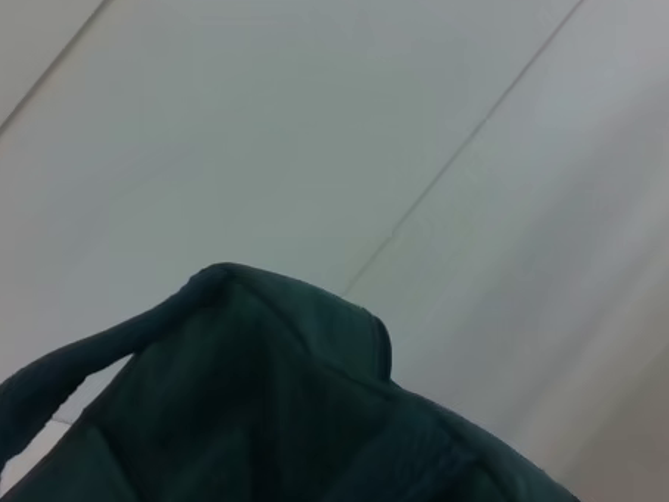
Weighing the point at (460, 181) against the point at (149, 212) for camera distance, the nearer is the point at (149, 212).
The camera is separated from the point at (336, 41) by 22.0 inches.
Depth-wise, the point at (528, 396) exceeds the point at (152, 183) by 28.9 inches.
